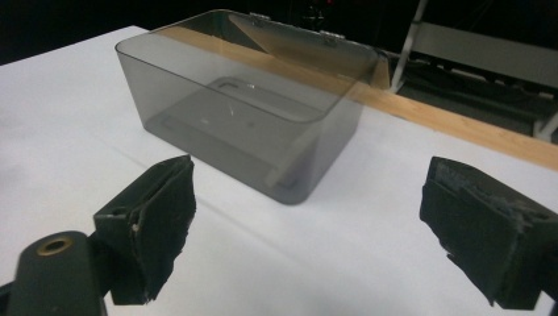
distance camera the point at <332, 137>
Use m. A rough figure will do. Just the number.
=> 0.26
Depth to the point at <203, 179>, please. Use m. A rough figure will do. Just the number.
=> 0.29
Give me the range from the camera to the point at <308, 141>. Use m. A rough figure will do. Just the number.
=> 0.22
Can you see whether the point at <371, 223> or the point at <225, 274> is farther from the camera?
=> point at <371, 223>
Estimate the real-world distance between the point at <225, 274> and the point at <308, 141>. Use m. A rough figure will do. Just the number.
=> 0.12
